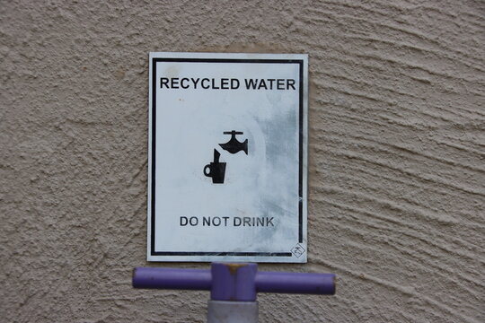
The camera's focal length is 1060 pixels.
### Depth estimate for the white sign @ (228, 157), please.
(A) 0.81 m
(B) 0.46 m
B

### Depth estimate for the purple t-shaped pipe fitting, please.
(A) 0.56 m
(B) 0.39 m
B

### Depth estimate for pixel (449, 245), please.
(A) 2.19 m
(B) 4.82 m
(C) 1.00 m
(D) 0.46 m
D

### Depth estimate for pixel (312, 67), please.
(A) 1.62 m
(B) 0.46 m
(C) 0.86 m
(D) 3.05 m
B

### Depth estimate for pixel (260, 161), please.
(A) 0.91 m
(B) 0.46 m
B

